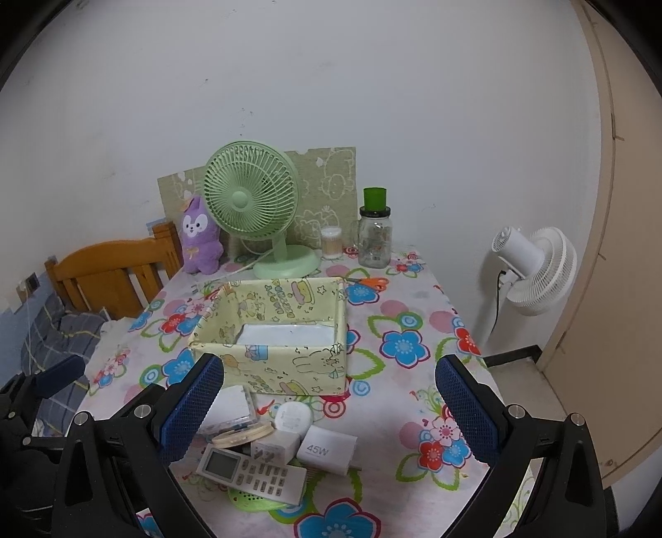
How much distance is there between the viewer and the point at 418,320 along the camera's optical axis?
17.25 inches

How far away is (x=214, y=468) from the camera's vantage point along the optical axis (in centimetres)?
20.3

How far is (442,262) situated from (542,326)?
827 mm

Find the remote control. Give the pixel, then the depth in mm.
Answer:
[252,471], 204 mm

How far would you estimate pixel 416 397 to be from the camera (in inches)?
11.96

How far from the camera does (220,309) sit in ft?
1.214

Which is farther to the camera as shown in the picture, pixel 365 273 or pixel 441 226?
pixel 441 226

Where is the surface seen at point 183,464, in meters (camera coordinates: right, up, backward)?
(-0.184, -0.229, -0.221)

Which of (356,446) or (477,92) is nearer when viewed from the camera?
(356,446)

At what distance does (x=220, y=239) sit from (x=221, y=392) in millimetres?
543

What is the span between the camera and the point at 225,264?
696 mm

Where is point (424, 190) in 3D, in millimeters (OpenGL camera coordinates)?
(272, 263, -656)

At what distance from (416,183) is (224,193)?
1.646 feet

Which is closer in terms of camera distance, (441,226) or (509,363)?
(441,226)

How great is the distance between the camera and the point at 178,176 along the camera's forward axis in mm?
611

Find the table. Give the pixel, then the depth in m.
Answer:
[413, 298], 0.494 m

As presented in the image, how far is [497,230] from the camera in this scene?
0.711 meters

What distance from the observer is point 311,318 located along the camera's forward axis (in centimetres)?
42.7

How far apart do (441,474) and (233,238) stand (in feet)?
2.458
